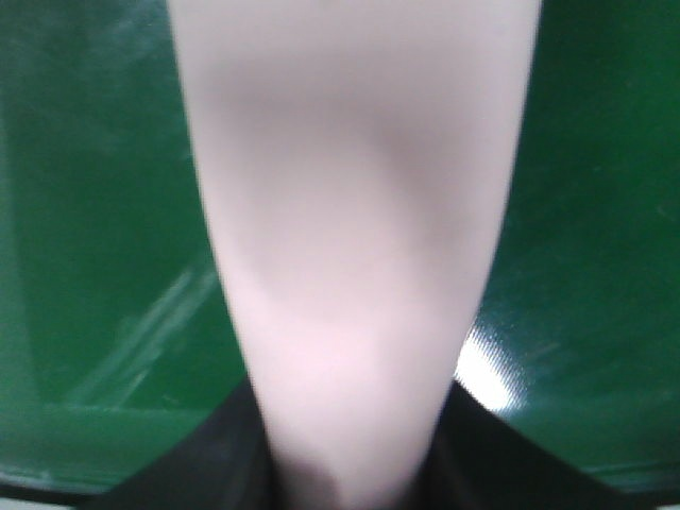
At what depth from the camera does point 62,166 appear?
155 millimetres

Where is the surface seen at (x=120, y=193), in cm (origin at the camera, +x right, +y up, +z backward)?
(-6.5, 1.2, -15.7)

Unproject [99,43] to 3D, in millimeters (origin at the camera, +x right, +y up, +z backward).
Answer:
(-64, 51, -141)

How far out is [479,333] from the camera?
6.52 inches

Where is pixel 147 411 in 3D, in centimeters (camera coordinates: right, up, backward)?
(-6.9, -6.3, -19.0)

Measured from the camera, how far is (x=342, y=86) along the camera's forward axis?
63 millimetres

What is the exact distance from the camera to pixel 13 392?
7.53 inches

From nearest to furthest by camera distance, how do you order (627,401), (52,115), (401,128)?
(401,128) → (52,115) → (627,401)

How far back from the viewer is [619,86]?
0.439 feet

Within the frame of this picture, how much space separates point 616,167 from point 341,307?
0.105m

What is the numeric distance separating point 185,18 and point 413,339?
0.170 ft

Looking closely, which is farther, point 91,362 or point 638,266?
point 91,362

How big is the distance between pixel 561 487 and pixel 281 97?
0.057 meters

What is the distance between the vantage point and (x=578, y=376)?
169 millimetres

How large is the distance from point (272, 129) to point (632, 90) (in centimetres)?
10.9

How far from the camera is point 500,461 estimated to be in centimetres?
7.0

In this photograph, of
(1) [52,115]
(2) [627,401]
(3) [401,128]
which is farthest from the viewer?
(2) [627,401]

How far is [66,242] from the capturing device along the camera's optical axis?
165mm

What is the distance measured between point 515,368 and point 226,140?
5.31 inches

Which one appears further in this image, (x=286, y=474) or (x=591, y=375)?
(x=591, y=375)

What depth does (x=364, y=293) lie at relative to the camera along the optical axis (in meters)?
0.071

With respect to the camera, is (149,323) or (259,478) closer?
(259,478)

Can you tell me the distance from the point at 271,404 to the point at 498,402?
120mm
